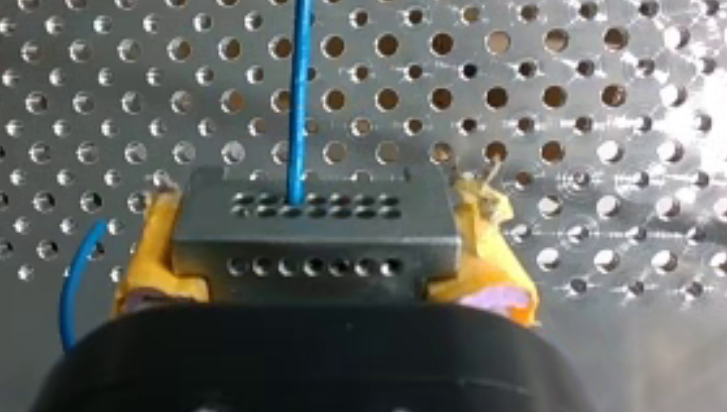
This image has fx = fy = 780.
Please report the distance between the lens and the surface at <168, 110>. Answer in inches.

About 11.8 inches.

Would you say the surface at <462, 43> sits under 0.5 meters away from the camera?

Yes.

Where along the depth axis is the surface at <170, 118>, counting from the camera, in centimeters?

About 30.0 centimeters.

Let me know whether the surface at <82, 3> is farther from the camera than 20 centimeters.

Yes.

